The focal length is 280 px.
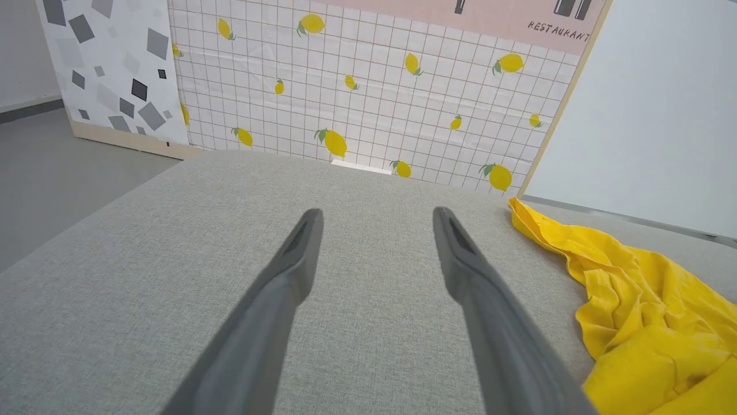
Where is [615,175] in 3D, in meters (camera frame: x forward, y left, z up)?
(1.102, -0.999, 0.090)

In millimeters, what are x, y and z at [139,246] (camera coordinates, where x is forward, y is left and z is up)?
(272, 227, -48)

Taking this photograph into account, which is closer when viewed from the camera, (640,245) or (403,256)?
(403,256)

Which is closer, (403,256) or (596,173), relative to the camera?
(403,256)

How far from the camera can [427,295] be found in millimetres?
262

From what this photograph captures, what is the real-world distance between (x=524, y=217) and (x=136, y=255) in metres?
0.45

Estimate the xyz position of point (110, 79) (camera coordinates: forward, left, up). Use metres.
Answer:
(0.984, 0.942, 0.432)

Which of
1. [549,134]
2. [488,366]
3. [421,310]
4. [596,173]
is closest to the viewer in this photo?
[488,366]

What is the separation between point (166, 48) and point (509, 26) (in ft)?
3.50

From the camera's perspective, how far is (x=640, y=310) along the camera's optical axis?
9.14 inches

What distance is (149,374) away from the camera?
0.18 meters

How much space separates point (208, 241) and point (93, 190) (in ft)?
3.22

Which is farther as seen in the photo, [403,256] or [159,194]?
[159,194]

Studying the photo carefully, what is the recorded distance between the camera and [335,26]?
81.7 cm

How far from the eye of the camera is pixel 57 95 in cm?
132.7

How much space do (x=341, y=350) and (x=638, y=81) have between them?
1312 mm

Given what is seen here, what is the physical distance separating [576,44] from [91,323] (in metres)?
1.11

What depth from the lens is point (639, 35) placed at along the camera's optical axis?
0.87 m

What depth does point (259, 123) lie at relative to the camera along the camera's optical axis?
1.00m

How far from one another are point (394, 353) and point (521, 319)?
17.7 centimetres

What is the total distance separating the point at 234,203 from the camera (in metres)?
0.35

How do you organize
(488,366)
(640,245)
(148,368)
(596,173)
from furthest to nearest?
(596,173)
(640,245)
(148,368)
(488,366)

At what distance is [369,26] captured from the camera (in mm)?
808
